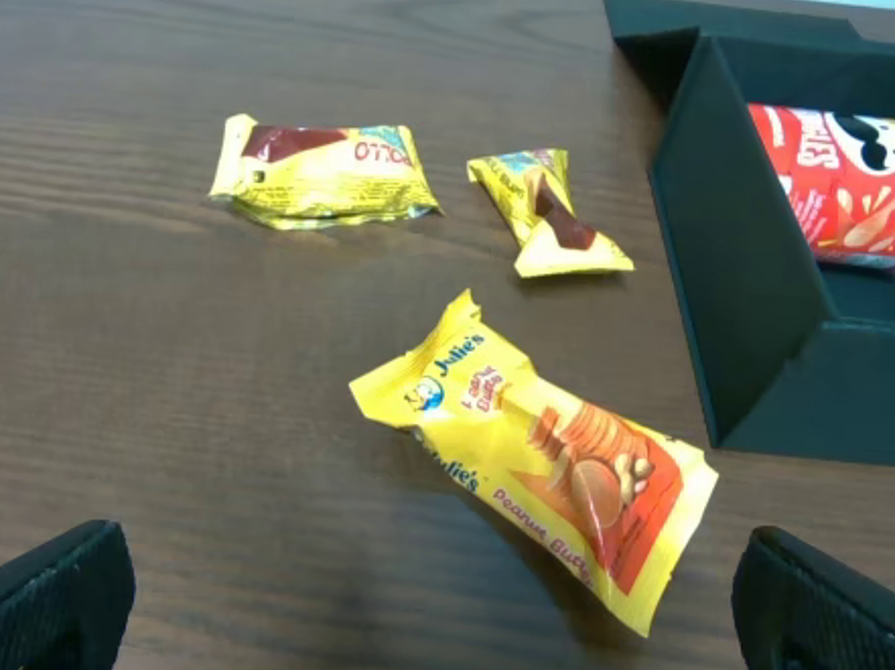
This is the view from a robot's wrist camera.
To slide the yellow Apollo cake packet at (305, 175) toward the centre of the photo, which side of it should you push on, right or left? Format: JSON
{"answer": "left"}
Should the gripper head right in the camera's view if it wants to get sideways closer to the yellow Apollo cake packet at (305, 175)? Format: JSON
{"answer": "no"}
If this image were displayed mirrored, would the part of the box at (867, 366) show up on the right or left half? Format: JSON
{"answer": "left"}
